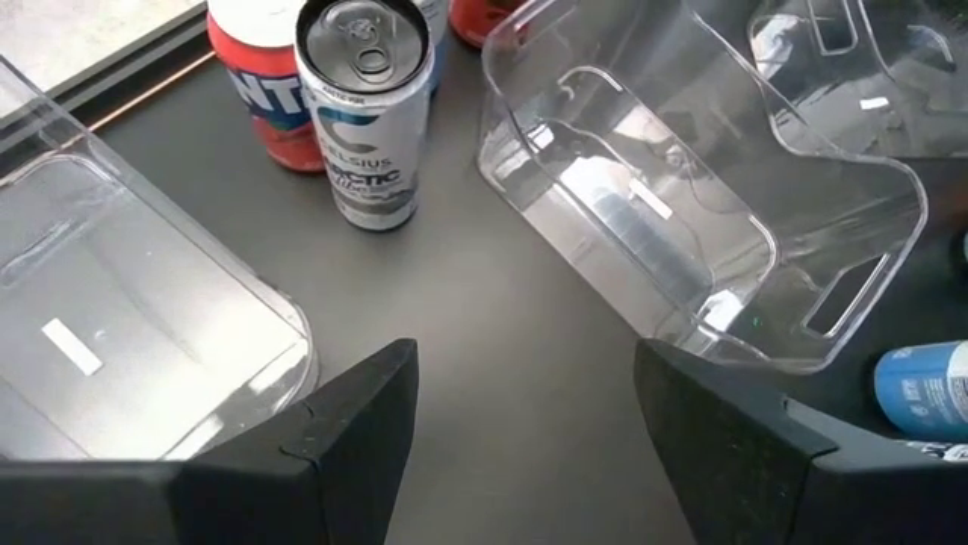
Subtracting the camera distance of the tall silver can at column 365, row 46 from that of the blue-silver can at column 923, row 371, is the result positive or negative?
Positive.
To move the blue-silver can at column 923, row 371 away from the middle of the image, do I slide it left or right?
Right.
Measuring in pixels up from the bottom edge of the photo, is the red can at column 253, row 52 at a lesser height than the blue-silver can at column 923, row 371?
No.
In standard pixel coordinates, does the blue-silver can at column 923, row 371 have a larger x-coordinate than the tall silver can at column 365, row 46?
Yes.
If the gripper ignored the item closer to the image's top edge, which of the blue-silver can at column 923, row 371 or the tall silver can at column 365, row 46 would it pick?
The blue-silver can.
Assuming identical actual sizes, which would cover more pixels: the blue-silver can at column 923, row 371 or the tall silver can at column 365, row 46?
The tall silver can.
